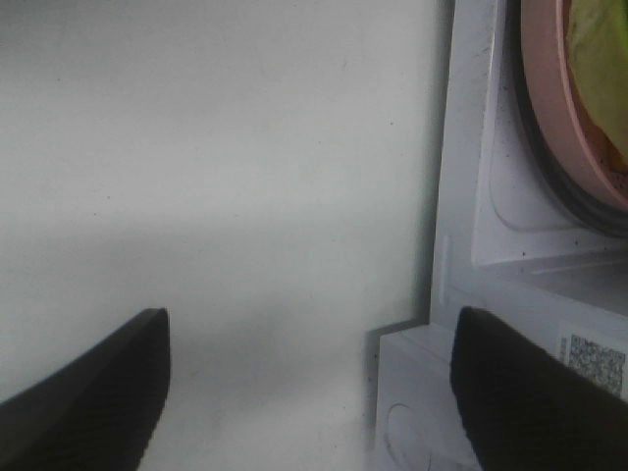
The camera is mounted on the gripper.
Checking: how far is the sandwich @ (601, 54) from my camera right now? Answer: 238 millimeters
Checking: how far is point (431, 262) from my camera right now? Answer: 306 millimeters
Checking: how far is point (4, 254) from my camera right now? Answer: 201 millimeters
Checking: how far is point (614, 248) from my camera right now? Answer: 312 millimeters
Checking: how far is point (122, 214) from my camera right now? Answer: 219 millimeters
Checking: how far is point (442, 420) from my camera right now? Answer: 235 millimeters
